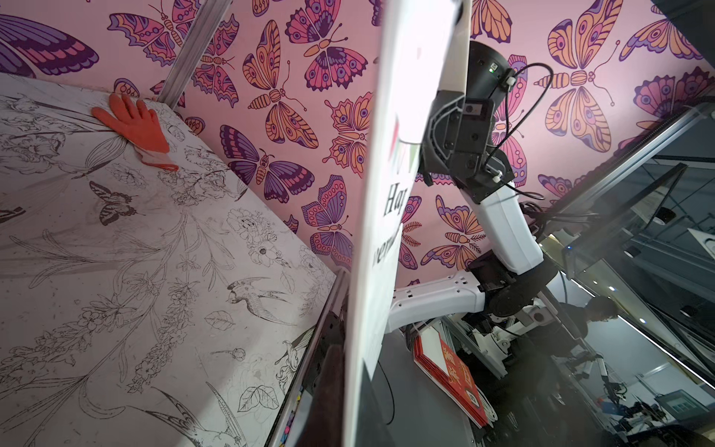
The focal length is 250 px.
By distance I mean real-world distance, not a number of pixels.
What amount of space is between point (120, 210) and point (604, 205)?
0.99m

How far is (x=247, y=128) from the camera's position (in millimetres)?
739

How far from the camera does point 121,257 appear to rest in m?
0.36

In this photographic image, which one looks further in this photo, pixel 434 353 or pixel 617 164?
pixel 434 353

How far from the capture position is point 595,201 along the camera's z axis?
59.0 cm

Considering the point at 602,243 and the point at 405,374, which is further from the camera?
the point at 405,374

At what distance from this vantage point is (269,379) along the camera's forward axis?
394 millimetres

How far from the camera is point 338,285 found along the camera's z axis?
701mm

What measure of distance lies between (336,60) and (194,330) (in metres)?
0.64

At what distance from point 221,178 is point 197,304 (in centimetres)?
36.7

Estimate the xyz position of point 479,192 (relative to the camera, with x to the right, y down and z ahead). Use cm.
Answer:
(18.9, -3.6, 35.5)

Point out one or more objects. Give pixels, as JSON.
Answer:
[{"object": "bag", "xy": [373, 271]}]

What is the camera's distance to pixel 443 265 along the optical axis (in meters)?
0.74

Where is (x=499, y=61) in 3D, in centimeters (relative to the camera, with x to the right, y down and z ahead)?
(17.1, -16.5, 27.9)

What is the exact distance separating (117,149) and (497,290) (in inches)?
30.39

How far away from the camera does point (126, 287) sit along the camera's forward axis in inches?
13.49

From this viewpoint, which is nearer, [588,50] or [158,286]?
[158,286]

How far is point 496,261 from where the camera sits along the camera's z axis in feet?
1.53
